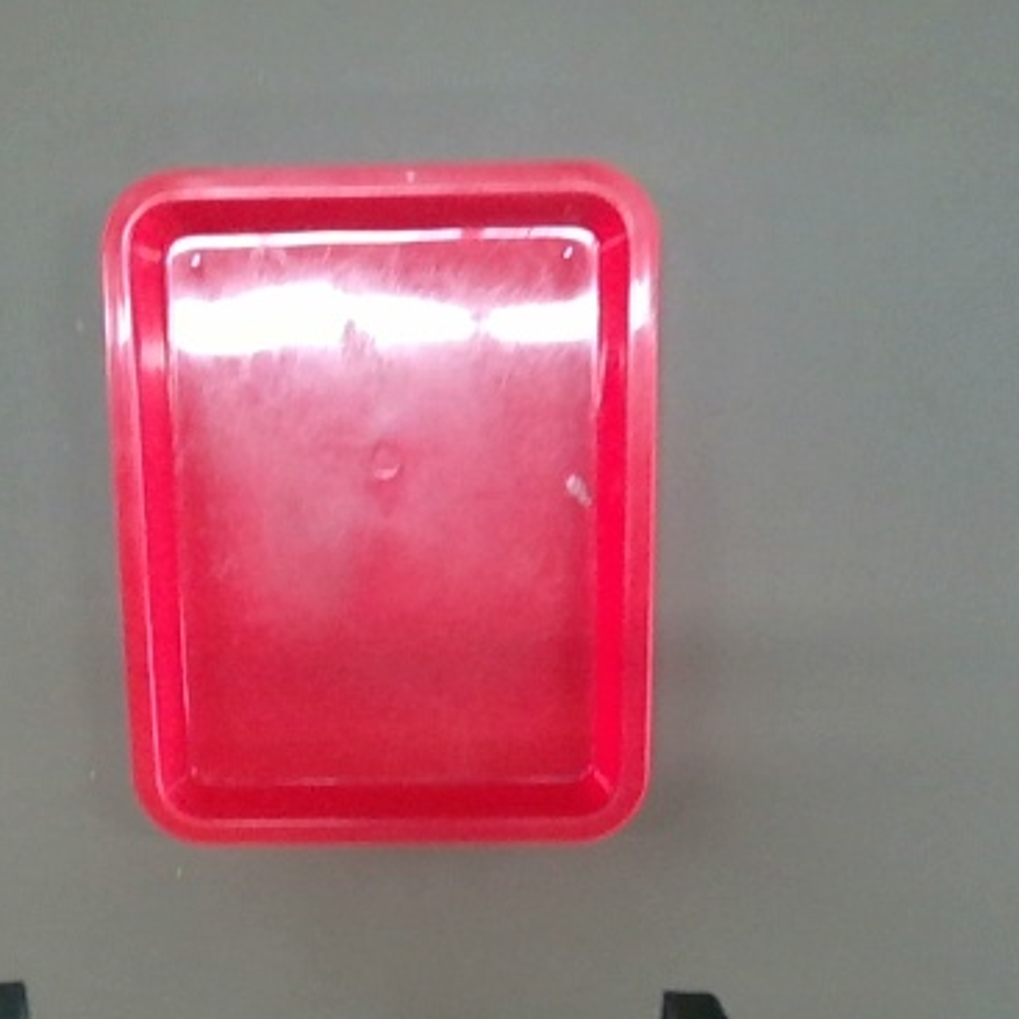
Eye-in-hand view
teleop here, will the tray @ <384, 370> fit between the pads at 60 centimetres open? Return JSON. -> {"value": true}
